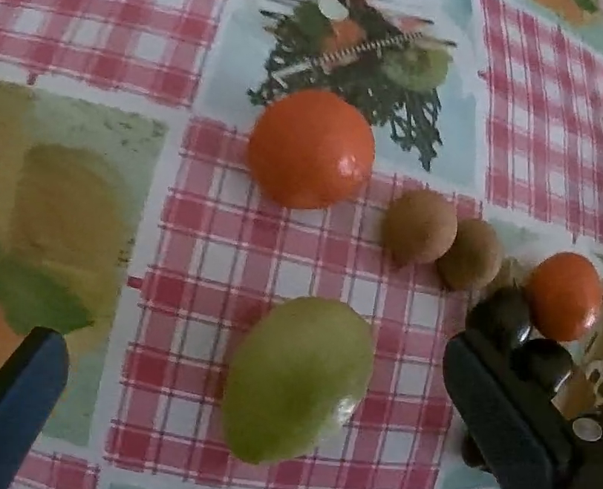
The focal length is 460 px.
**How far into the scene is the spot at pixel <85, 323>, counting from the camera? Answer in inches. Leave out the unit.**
5.2

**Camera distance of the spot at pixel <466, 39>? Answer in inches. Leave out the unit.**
7.6

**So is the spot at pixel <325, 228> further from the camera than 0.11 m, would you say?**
yes

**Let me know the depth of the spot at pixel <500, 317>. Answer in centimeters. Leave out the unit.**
15.7

